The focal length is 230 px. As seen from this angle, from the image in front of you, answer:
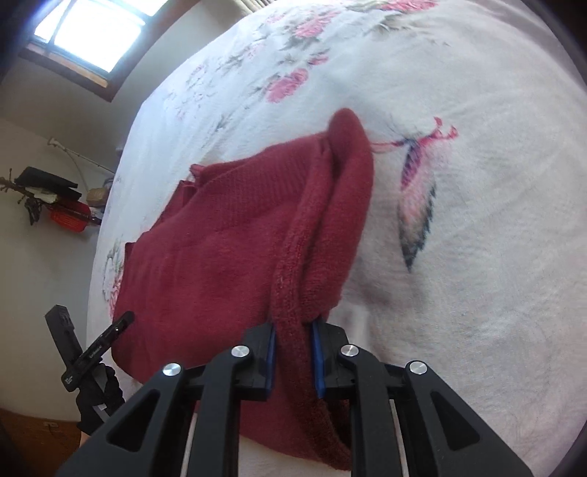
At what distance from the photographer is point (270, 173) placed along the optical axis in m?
0.20

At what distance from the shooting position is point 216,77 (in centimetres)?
47.5

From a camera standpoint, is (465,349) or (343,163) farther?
(343,163)

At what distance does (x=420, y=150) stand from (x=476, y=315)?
0.12m

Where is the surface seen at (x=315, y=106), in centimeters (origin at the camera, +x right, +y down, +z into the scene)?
(2.5, -16.5, 22.2)

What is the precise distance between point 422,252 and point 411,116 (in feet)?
0.39

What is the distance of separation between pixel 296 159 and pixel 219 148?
0.19m

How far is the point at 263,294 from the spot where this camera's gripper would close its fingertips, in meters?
0.04

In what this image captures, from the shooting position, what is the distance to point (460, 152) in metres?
0.12

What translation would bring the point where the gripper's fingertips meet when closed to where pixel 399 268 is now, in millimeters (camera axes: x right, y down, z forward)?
(67, -24, 5)

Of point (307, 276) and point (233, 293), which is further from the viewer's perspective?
point (233, 293)

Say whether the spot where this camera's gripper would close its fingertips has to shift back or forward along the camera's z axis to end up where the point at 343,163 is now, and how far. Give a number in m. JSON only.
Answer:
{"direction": "forward", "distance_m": 0.023}

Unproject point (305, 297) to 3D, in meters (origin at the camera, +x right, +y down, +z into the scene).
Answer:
(0.005, 0.023, 0.107)

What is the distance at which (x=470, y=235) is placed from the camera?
11.0 centimetres

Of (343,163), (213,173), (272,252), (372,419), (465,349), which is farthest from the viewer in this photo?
(213,173)

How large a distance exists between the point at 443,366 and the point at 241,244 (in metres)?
0.19

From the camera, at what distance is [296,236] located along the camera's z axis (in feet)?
0.40

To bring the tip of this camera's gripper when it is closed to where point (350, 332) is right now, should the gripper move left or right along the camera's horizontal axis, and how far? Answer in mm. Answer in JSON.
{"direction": "right", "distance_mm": 37}

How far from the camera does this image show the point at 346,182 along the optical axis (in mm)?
138

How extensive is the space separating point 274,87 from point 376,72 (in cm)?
18.2

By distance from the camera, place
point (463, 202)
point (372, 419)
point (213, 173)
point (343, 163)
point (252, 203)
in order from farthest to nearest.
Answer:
point (213, 173) > point (252, 203) > point (343, 163) > point (463, 202) > point (372, 419)

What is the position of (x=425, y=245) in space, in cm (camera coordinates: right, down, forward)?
(8.4, -0.3, 12.7)

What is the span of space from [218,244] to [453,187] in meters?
0.21

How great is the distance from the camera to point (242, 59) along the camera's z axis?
425mm

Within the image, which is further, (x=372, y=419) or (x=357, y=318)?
(x=357, y=318)

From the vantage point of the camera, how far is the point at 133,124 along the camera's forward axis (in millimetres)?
912

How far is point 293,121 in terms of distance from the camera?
0.24 metres
